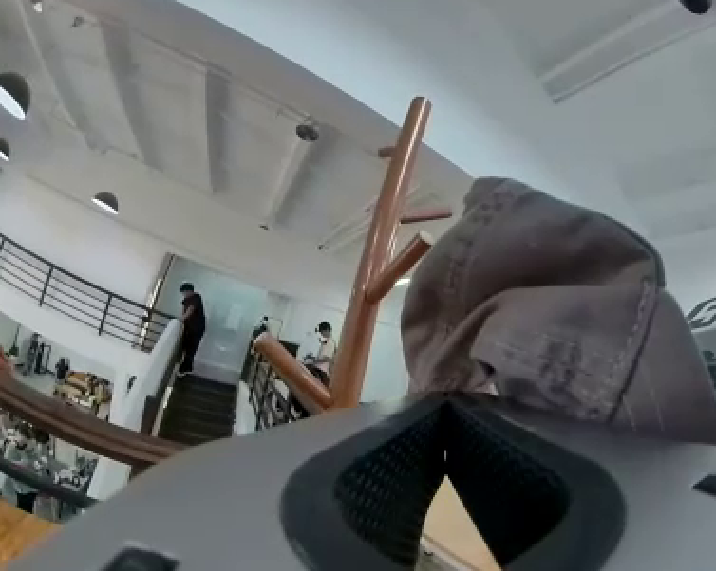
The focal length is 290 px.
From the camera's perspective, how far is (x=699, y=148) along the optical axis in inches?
46.36

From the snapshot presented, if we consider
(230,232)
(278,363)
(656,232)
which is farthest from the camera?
(230,232)

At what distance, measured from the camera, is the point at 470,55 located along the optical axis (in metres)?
1.285

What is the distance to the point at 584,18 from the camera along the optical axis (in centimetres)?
96.0

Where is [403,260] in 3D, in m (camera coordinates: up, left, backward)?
(0.021, -0.037, -0.239)

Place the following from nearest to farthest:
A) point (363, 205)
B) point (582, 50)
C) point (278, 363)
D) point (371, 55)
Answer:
point (278, 363)
point (371, 55)
point (582, 50)
point (363, 205)

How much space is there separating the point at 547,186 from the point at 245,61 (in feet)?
5.596

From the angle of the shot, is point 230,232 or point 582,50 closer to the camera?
point 582,50

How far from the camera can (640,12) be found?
2.298 feet

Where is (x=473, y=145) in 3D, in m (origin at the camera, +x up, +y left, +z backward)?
(0.665, -0.514, -1.166)

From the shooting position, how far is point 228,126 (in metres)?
3.623

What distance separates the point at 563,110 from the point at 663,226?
2.358m

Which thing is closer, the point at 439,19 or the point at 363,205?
the point at 439,19

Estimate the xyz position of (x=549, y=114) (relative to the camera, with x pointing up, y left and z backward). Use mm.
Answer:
(1284, -1351, -1567)

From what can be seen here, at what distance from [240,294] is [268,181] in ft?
9.807

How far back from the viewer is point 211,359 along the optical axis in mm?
6282

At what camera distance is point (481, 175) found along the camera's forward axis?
3.720 feet

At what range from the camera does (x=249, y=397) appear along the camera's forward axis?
442.8 centimetres

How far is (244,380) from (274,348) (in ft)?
19.909

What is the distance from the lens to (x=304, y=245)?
654.9cm

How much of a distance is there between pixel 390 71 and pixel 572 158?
1673 millimetres

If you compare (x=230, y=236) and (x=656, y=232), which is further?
(x=230, y=236)

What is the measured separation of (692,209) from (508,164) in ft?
9.786
